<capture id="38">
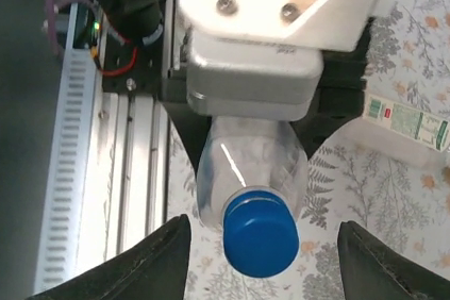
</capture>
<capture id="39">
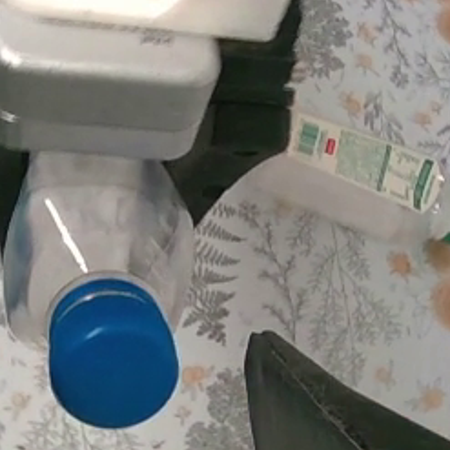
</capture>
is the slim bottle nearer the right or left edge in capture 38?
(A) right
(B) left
A
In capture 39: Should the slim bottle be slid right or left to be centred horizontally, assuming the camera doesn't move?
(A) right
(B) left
B
